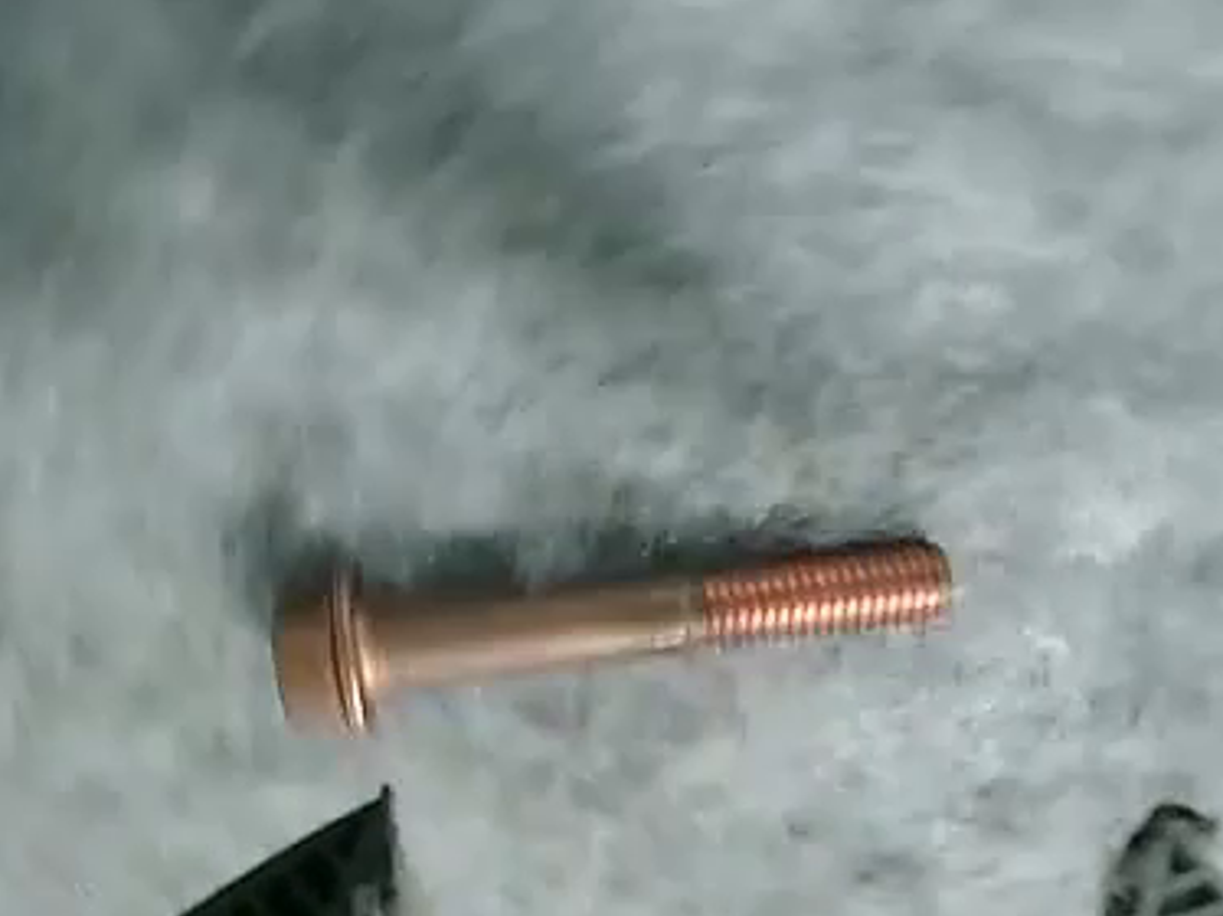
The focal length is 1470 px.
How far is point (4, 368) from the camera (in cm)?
16.1
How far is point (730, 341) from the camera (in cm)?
15.5
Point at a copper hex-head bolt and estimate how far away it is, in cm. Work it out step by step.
Location: (351, 649)
Opposite edges: (275, 655), (928, 621)
Apparent size = sqrt((928 - 275)^2 + (655 - 621)^2) = 654 px
True size: about 7.3 cm
Depth = focal length * true size / apparent size = 1470 * 7.3 / 654 = 16.4 cm
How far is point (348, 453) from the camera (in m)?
0.16
